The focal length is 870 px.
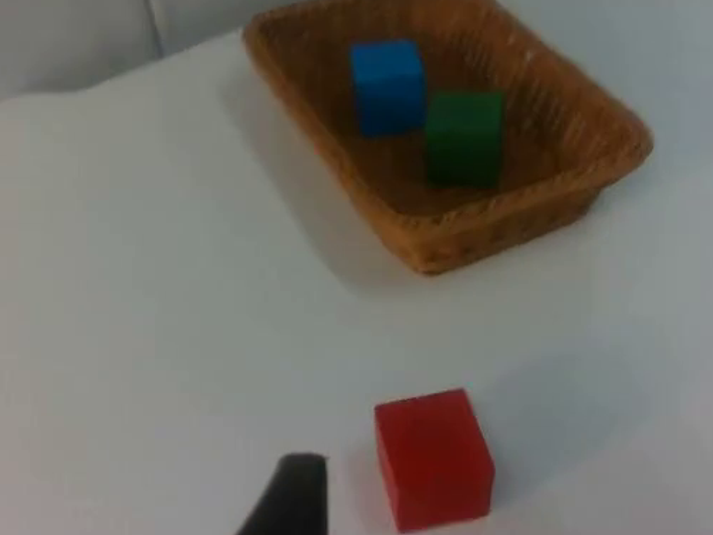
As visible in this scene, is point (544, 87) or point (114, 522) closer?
point (114, 522)

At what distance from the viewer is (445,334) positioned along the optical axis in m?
0.54

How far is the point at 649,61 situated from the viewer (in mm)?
737

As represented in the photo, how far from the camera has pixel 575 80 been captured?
61.3cm

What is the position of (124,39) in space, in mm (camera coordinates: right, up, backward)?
(-207, 203, -777)

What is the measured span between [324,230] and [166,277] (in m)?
0.11

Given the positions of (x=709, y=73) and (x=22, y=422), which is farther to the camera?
(x=709, y=73)

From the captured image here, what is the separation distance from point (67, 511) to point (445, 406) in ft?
0.69

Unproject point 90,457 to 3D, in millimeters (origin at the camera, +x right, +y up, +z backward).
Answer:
(-150, -107, -490)

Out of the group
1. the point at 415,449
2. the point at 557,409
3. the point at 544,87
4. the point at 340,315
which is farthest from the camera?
the point at 544,87

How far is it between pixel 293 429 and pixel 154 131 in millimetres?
317

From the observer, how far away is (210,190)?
2.126ft

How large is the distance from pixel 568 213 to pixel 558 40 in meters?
0.25

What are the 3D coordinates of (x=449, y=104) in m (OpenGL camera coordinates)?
(0.064, 0.113, -0.602)

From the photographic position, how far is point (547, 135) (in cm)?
64.2

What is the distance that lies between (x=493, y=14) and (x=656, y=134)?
0.15 m

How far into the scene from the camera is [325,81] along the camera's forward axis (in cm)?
71.9

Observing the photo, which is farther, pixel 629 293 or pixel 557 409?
pixel 629 293

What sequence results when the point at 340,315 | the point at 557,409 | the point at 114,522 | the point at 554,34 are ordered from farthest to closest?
the point at 554,34, the point at 340,315, the point at 557,409, the point at 114,522

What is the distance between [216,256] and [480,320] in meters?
0.19

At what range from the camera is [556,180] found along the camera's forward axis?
1.762 feet

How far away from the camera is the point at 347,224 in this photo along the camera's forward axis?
61.5 cm

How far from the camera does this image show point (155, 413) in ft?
1.67
